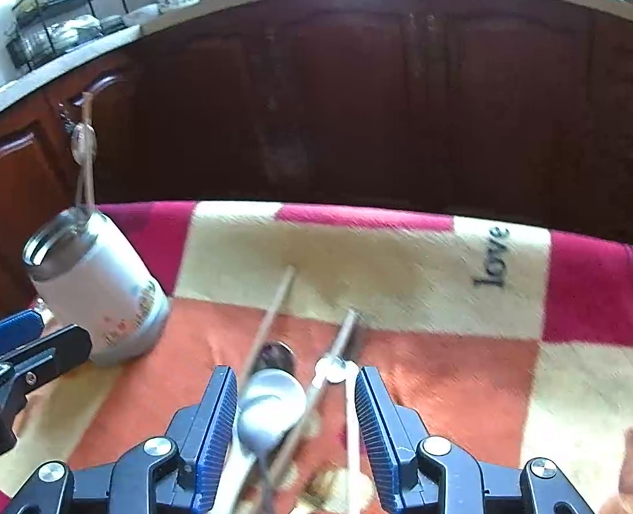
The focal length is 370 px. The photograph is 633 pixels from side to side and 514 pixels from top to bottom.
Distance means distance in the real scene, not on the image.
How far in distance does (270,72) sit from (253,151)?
0.922ft

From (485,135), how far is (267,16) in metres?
0.629

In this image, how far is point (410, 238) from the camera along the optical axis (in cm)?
29.6

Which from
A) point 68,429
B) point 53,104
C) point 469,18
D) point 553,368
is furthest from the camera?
point 53,104

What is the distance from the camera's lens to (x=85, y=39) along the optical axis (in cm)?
99.1

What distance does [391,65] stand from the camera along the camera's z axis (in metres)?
0.797

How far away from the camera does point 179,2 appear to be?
1003mm

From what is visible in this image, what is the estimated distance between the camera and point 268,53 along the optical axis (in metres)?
0.871

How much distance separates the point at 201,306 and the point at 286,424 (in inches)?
6.25

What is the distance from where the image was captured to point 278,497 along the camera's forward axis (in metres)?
0.202

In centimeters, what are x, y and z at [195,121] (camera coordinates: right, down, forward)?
(-38.4, -44.7, 108.9)

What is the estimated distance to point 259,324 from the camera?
0.312m

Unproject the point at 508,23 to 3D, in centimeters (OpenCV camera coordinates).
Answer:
(43.6, -52.7, 61.3)

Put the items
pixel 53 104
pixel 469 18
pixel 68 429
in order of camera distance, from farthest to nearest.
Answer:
pixel 53 104
pixel 469 18
pixel 68 429

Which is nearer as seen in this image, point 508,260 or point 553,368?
point 553,368

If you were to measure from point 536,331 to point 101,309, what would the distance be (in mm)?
351

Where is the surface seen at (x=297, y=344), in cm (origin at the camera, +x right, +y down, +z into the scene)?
(-1.5, 7.2, 29.2)

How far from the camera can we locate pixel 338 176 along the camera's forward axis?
1091 millimetres

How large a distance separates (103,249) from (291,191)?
96.3 cm

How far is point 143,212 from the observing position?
0.397 metres

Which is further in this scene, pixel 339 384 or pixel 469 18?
pixel 469 18

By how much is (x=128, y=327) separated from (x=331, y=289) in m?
0.182
